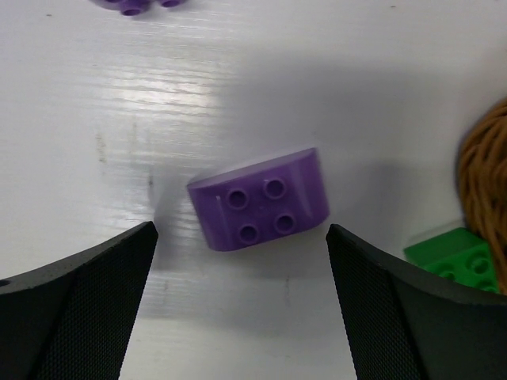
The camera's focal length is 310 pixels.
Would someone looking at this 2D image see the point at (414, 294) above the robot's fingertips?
No.
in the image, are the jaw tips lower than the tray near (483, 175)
Yes.
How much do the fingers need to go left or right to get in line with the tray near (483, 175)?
Should be 10.2 cm right.
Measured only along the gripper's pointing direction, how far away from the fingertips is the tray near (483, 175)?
Something like 0.7 cm.
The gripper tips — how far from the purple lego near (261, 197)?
Roughly 2.7 cm.
